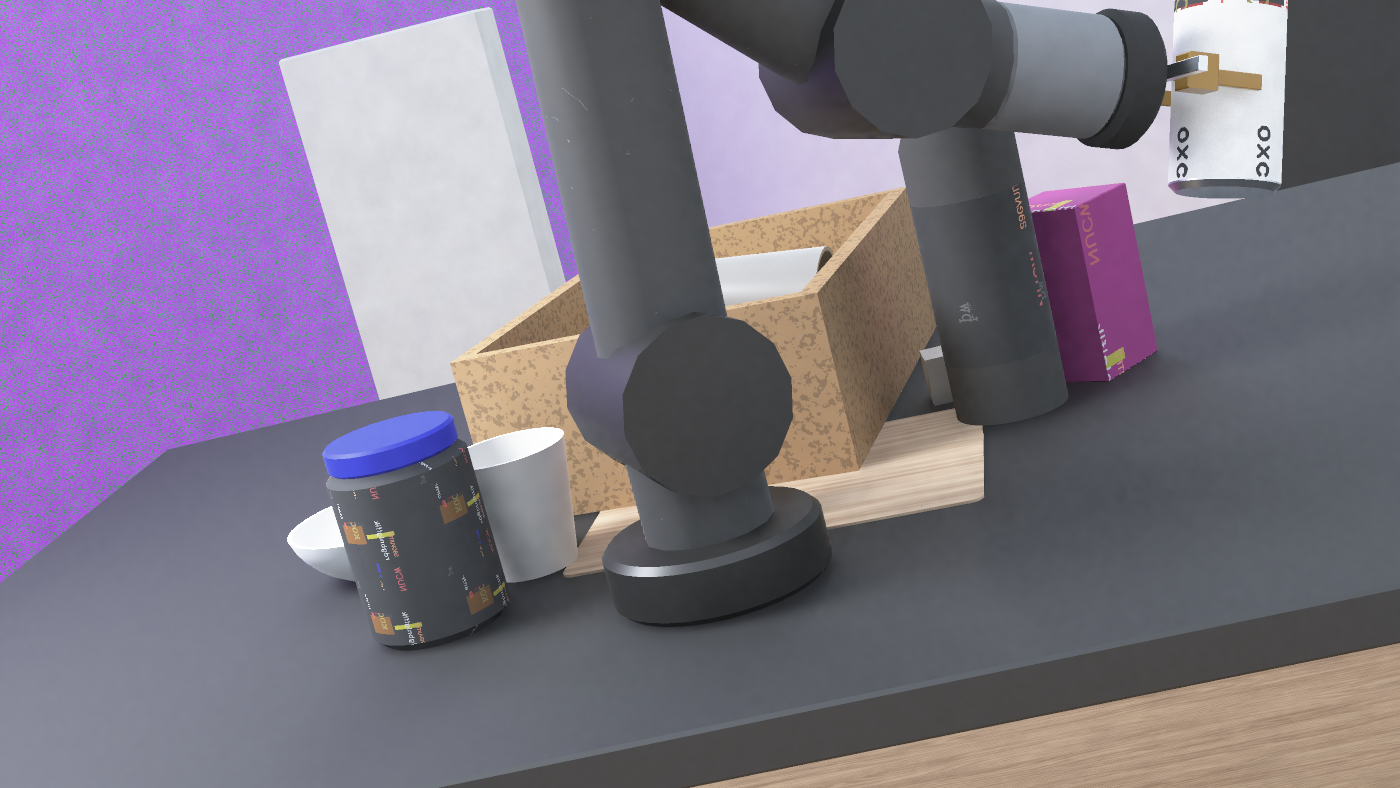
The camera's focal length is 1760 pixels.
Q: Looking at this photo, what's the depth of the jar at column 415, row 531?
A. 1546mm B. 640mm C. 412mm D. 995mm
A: D.
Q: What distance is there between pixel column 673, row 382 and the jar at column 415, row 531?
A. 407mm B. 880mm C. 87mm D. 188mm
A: D.
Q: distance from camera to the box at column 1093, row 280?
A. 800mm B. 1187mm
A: B.
